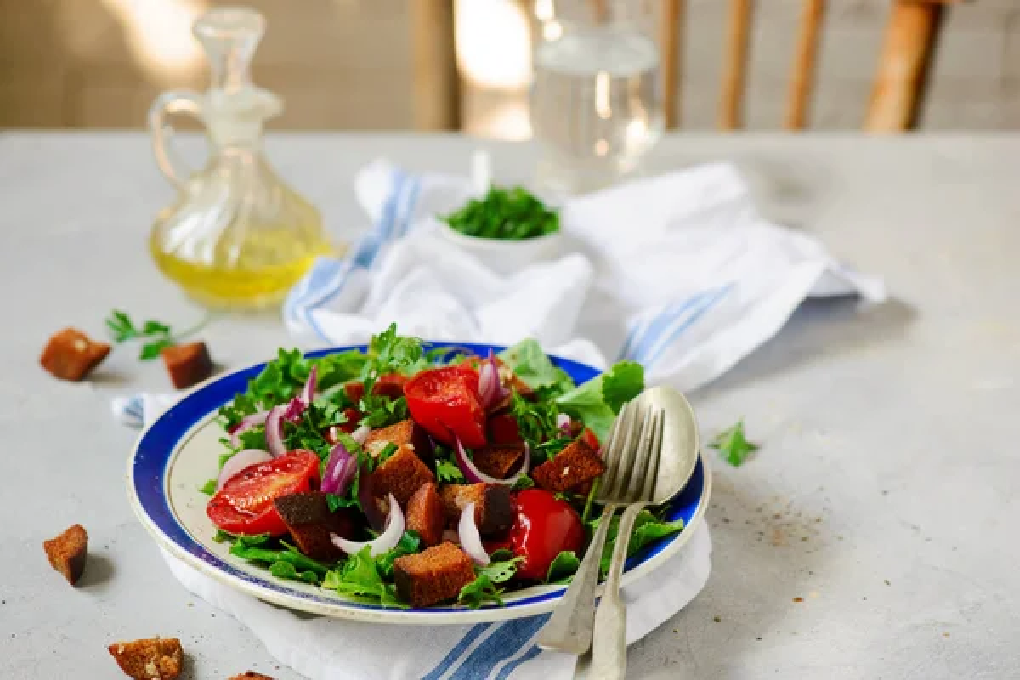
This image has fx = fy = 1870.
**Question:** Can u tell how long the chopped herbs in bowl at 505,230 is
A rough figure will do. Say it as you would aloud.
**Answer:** seven centimetres

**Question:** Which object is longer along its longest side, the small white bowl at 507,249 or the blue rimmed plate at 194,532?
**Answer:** the blue rimmed plate

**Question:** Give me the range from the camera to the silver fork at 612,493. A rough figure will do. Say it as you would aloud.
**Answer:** eighty-two centimetres

